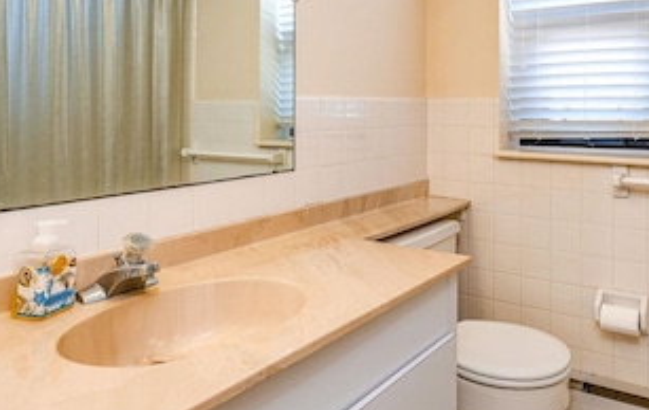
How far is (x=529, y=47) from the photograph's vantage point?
6.49 ft

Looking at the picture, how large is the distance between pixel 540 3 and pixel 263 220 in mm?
1327

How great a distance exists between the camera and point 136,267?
124 cm

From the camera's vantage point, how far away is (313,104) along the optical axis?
5.75 ft

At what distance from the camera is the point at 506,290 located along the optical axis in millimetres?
2080

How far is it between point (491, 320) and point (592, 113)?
0.90m

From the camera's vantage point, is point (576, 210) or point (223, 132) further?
point (576, 210)

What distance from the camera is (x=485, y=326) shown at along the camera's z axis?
1.88 m

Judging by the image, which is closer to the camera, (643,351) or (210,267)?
(210,267)

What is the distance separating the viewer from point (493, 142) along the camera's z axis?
2.04 m

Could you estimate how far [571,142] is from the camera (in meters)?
1.93

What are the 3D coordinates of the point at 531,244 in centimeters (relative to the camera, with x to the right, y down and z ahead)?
(80, 15, 199)

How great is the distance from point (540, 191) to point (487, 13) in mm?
733

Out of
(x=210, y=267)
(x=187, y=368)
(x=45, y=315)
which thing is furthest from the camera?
(x=210, y=267)

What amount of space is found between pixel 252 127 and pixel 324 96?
0.98ft

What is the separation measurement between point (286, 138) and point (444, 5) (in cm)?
96

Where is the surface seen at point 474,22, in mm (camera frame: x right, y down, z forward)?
(609, -739, 2039)

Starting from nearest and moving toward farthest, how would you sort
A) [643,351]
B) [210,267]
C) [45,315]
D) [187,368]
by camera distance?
[187,368]
[45,315]
[210,267]
[643,351]

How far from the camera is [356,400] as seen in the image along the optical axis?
3.61ft

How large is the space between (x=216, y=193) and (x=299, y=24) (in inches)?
22.9

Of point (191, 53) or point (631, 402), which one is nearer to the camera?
point (191, 53)

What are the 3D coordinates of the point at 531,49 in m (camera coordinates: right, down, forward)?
(0.82, -0.62, 1.97)

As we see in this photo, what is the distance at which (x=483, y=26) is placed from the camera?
202 centimetres
